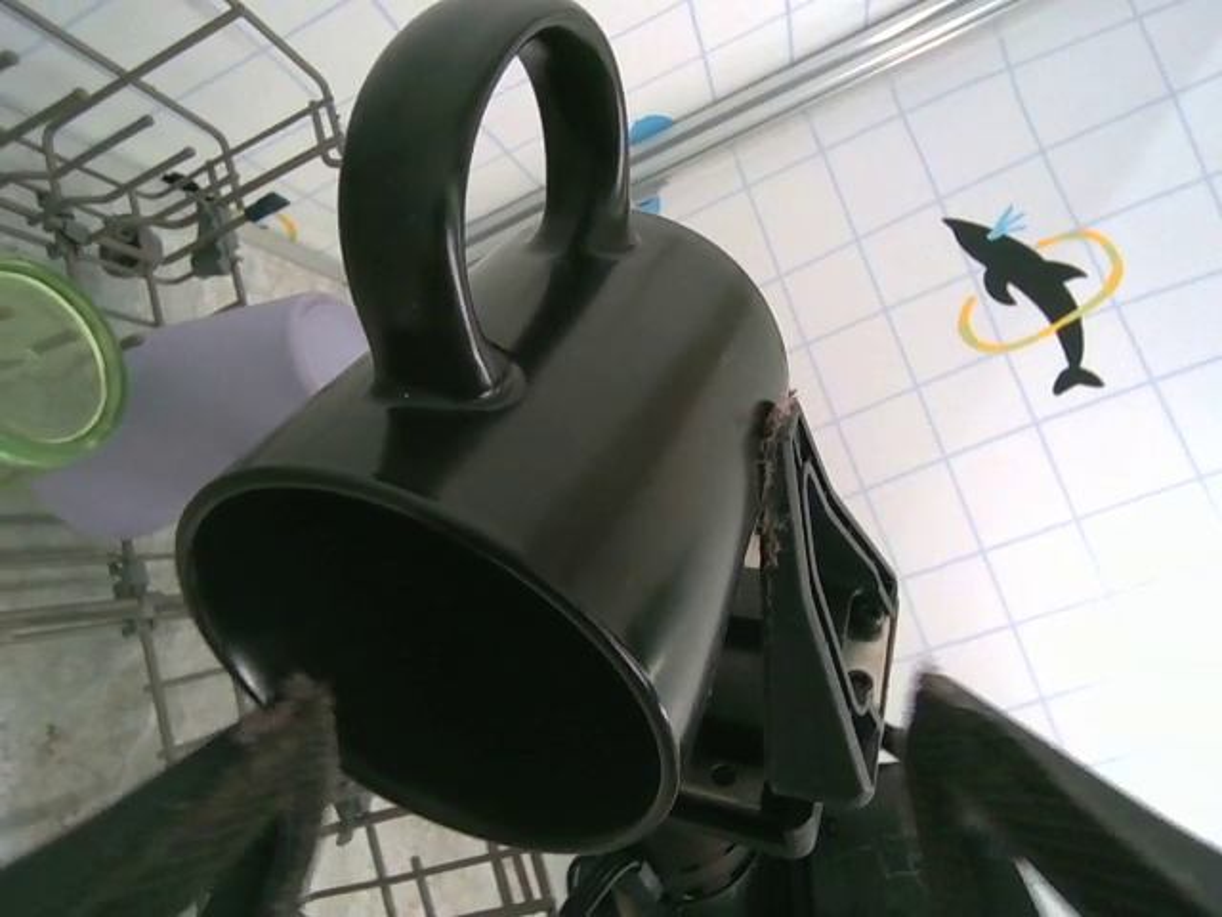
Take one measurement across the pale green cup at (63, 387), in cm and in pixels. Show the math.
Real size ≈ 6.0 cm
Opposite edges: (63, 276), (63, 465)
Apparent size = 465 − 276 = 189 px
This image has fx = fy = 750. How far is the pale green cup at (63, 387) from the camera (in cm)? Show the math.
Depth = focal length × real size ÷ apparent size = 750 × 6.0 ÷ 189 = 23.8 cm
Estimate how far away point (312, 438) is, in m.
0.092
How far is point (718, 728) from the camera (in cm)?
17.2
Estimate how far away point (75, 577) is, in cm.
34.1
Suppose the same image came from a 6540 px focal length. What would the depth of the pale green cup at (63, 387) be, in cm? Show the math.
Depth = focal length × real size ÷ apparent size = 6540 × 6.0 ÷ 189 = 207.6 cm
